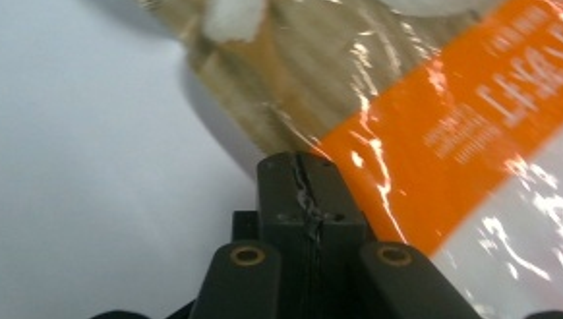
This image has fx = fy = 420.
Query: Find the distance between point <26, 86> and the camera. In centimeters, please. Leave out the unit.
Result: 12.8
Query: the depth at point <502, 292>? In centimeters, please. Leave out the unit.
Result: 11.9
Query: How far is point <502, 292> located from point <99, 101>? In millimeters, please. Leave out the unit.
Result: 131
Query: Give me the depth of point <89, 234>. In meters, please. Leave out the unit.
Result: 0.116
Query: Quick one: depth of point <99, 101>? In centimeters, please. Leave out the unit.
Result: 12.9
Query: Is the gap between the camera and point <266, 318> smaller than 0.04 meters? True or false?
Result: False.
